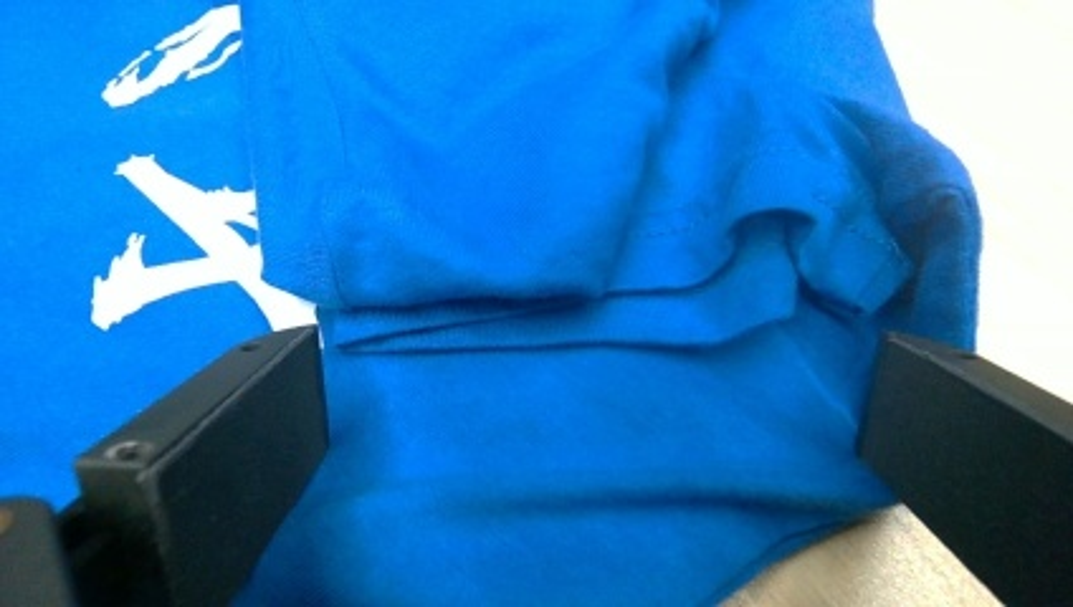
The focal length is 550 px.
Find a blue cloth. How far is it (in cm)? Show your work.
Position in the image: (621, 208)
Endpoints: (317, 302), (973, 302)
Size in the image = 973 - 317 = 656 px
True size: about 9.8 cm
Depth = focal length * true size / size in the image = 550 * 9.8 / 656 = 8.2 cm
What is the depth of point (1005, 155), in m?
0.126
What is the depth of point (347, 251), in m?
0.090
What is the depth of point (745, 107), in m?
0.097
